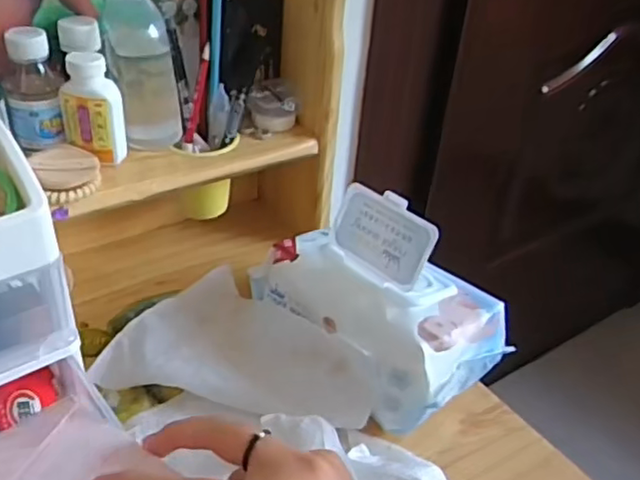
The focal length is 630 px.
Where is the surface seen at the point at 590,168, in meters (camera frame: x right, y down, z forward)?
(0.557, -0.147, 1.302)

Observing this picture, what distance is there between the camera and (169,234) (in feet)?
2.196

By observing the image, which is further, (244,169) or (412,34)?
(412,34)

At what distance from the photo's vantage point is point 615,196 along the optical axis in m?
1.372

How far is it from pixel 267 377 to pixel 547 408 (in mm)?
1455

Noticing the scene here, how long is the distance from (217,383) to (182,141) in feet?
0.723

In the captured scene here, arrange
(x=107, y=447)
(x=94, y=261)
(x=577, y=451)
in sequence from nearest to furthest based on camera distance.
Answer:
(x=107, y=447), (x=94, y=261), (x=577, y=451)

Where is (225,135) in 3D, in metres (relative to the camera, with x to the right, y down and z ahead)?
(-0.086, -0.095, 0.573)

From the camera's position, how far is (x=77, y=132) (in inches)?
19.61

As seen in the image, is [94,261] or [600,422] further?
[600,422]

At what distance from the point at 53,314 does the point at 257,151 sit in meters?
0.266

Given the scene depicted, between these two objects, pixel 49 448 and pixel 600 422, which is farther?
pixel 600 422

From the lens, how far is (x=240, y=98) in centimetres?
56.7

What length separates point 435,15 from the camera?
29.39 inches

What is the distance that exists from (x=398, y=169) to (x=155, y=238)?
14.18 inches

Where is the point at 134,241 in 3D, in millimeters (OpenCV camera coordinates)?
(-192, 1, 653)

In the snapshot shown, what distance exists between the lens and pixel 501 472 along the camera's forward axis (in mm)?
450

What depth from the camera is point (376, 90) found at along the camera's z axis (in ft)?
2.486

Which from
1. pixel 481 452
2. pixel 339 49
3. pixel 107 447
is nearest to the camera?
pixel 107 447

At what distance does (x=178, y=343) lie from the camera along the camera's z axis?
18.91 inches

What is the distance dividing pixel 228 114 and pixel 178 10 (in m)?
0.098

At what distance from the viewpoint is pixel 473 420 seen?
0.485m

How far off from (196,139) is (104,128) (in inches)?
3.51
